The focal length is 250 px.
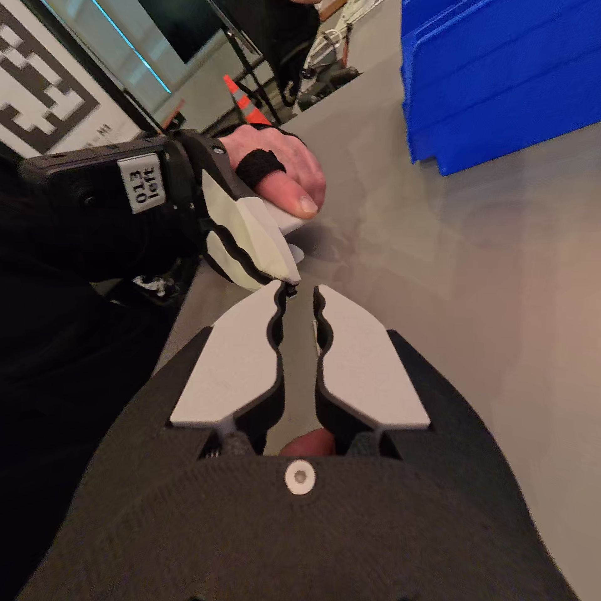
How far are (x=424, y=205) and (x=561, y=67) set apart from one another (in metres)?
0.098

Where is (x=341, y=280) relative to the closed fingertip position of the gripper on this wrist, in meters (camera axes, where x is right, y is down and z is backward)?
(0.035, -0.010, -0.077)

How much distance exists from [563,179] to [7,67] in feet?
2.546

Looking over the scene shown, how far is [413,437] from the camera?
0.201 ft

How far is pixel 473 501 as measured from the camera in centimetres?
5.0

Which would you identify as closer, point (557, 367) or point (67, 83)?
point (557, 367)

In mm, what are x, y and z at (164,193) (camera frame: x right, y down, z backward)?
(-113, -89, -210)

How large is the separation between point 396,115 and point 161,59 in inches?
229.78

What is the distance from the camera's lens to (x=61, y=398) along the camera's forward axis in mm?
236

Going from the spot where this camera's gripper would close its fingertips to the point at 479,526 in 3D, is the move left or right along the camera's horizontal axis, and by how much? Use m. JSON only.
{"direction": "right", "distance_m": 0.031}

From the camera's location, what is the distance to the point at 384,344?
88mm

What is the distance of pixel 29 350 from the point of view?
23.3 cm

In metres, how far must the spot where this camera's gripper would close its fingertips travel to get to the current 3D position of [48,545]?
0.300

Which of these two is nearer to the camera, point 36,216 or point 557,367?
point 557,367

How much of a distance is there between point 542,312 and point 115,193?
0.274 meters

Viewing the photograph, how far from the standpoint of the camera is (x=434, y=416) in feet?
0.215

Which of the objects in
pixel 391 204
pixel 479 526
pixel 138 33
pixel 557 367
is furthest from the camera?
pixel 138 33

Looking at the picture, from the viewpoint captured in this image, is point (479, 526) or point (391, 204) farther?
point (391, 204)

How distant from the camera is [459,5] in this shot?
25.2 centimetres

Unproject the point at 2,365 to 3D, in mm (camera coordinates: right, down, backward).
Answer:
(-257, 56, -218)

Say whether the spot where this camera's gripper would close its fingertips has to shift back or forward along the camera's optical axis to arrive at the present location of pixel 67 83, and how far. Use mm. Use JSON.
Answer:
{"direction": "forward", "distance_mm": 322}

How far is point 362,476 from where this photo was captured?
0.051 m

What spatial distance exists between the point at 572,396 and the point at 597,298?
0.053 metres

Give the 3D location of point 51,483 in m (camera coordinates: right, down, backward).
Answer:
(-0.212, 0.156, -0.215)

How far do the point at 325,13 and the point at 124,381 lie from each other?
69.10 inches

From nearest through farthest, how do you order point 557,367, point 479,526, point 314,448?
point 479,526 → point 557,367 → point 314,448

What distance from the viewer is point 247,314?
0.102 metres
